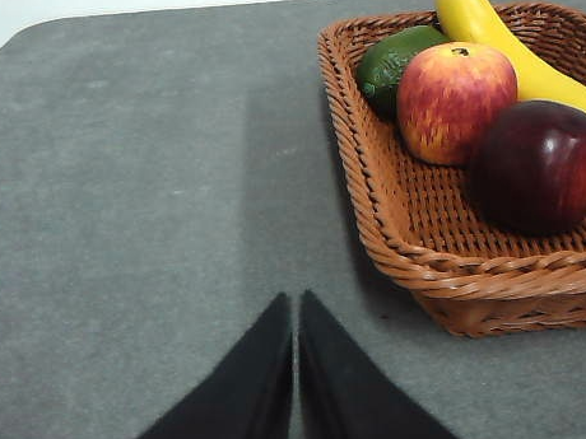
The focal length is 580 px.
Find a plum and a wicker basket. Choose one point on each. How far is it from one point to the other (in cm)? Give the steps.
Plum: at (538, 166), depth ≈ 26.7 cm
Wicker basket: at (414, 214), depth ≈ 31.8 cm
Difference in the image plane ≈ 5.3 cm
Depth difference = 31.8 - 26.7 = 5.1 cm
Straight-line distance = √(difference in the image plane² + depth difference²) = √(5.3² + 5.1²) = 7.4 cm
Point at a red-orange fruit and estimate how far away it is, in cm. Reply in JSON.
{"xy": [455, 101], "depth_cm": 31.8}
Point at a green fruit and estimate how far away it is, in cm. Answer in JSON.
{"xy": [391, 60], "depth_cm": 38.4}
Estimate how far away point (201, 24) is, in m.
0.656
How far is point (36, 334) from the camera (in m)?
0.276
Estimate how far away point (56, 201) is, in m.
0.368
